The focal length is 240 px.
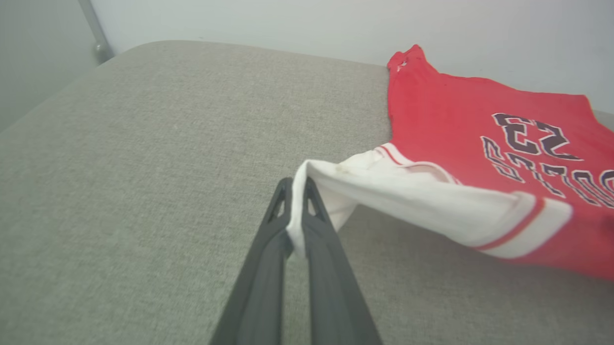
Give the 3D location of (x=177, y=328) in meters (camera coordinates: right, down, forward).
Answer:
(-0.075, 0.090, 0.137)

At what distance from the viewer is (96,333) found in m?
0.131

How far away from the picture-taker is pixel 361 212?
0.616 ft

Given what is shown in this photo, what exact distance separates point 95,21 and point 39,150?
602mm

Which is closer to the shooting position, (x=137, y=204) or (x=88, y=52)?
(x=137, y=204)

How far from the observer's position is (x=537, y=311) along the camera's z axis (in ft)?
0.508

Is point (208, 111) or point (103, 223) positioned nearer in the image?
point (103, 223)

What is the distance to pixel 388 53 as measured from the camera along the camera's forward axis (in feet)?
1.776

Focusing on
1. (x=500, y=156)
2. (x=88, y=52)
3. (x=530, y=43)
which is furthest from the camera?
(x=88, y=52)

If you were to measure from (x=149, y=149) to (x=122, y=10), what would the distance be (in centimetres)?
59.9

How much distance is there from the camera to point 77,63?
22.01 inches

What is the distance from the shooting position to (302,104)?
0.910 ft

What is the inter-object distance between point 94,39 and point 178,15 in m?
0.250

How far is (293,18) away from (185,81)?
342 mm

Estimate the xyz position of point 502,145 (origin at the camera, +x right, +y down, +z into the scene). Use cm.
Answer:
(21.5, -2.9, 25.6)

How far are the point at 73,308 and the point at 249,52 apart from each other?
38.3 centimetres

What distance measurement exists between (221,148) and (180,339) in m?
0.145

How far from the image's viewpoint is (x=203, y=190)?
19.0cm

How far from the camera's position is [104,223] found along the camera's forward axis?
0.549ft

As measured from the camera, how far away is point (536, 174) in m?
0.228

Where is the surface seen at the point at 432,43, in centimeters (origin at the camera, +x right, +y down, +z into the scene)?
(27.9, -28.7, 51.6)

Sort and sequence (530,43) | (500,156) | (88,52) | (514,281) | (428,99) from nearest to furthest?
(514,281) → (500,156) → (428,99) → (530,43) → (88,52)

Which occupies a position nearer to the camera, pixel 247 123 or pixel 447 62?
pixel 247 123
